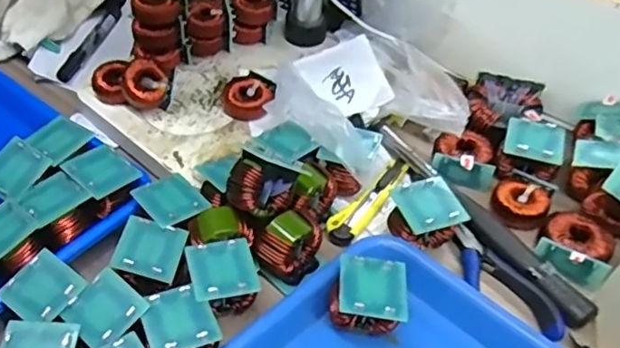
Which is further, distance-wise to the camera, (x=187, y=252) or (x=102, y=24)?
(x=102, y=24)

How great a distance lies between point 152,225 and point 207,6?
0.883 ft

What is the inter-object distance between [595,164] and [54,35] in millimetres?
538

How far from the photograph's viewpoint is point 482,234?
0.48m

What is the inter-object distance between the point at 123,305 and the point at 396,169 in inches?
10.84

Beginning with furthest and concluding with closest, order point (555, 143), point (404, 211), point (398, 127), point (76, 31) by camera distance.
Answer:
point (76, 31) → point (398, 127) → point (555, 143) → point (404, 211)

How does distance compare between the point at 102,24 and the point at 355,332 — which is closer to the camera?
the point at 355,332

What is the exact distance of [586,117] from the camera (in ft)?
1.82

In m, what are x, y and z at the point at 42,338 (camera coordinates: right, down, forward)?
(-0.168, 0.103, 0.351)

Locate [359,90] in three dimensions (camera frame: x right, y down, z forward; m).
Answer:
(0.043, -0.075, 0.554)

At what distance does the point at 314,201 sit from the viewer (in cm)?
47.2

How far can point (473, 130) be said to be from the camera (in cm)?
54.9

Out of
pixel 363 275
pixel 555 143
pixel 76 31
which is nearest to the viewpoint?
pixel 363 275

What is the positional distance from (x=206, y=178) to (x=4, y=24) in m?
0.33

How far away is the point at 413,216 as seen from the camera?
455mm

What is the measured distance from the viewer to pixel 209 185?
0.47 m

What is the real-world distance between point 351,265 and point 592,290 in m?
0.19

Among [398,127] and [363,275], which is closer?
[363,275]

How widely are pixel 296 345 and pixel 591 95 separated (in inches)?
14.02

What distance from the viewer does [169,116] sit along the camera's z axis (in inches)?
21.18

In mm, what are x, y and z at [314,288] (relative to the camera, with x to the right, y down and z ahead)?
(2, 81, 415)

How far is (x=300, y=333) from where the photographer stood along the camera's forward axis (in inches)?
16.32

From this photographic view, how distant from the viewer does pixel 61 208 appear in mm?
425
